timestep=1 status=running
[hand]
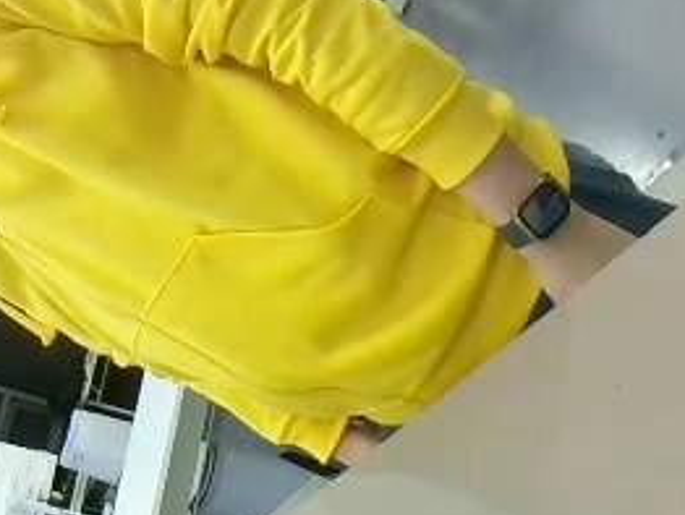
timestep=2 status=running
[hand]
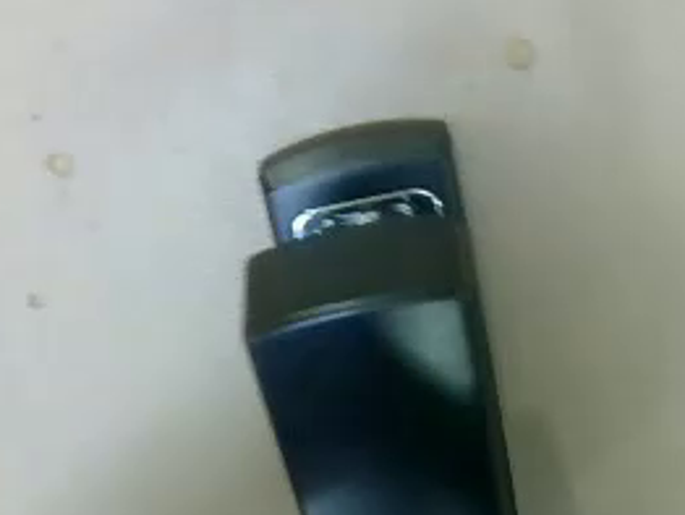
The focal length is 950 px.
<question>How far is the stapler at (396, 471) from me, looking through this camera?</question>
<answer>Around 11.4 centimeters.</answer>
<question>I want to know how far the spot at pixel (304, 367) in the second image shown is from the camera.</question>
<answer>Around 10.8 centimeters.</answer>
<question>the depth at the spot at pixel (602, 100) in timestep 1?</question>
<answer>Around 252.8 centimeters.</answer>
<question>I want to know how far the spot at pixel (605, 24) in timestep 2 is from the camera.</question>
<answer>Around 15.3 centimeters.</answer>
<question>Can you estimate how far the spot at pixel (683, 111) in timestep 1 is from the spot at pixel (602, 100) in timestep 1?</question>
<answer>Around 39.2 centimeters.</answer>
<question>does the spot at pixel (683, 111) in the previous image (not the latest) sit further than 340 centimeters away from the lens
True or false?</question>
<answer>False.</answer>
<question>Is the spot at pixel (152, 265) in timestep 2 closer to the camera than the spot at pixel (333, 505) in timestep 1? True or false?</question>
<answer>True.</answer>
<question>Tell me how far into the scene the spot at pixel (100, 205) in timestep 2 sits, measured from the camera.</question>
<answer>Around 16.4 centimeters.</answer>
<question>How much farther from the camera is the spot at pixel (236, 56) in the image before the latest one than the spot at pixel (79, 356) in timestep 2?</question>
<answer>52.1 centimeters.</answer>
